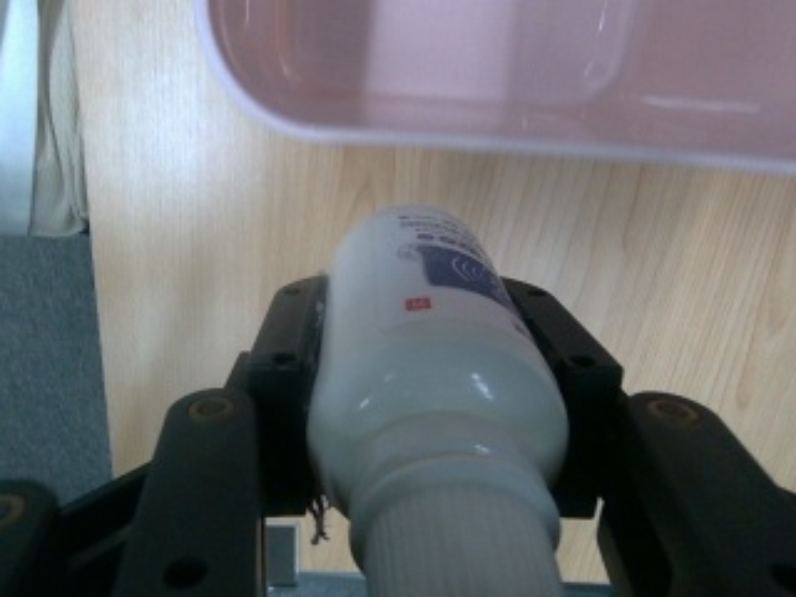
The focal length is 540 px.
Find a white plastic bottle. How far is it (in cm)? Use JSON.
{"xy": [439, 421], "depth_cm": 6.3}
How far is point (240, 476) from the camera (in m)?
0.060
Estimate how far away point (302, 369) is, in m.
0.078
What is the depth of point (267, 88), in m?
0.229
